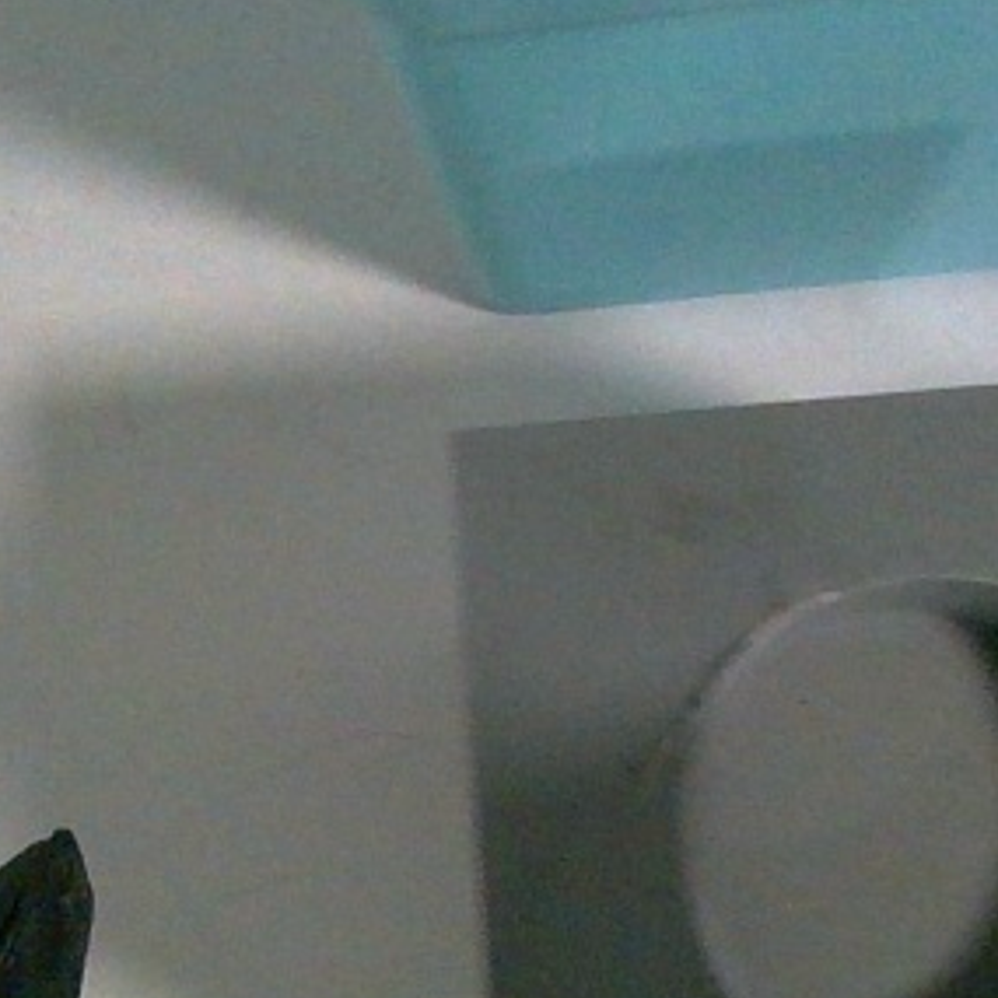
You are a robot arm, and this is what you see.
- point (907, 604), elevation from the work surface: 3.1 inches
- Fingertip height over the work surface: 4.4 inches
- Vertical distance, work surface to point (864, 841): 3.0 inches
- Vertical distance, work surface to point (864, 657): 3.0 inches
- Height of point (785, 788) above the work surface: 3.1 inches
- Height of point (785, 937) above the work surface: 3.1 inches
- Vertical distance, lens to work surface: 8.5 inches
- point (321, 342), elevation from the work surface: 0.0 inches
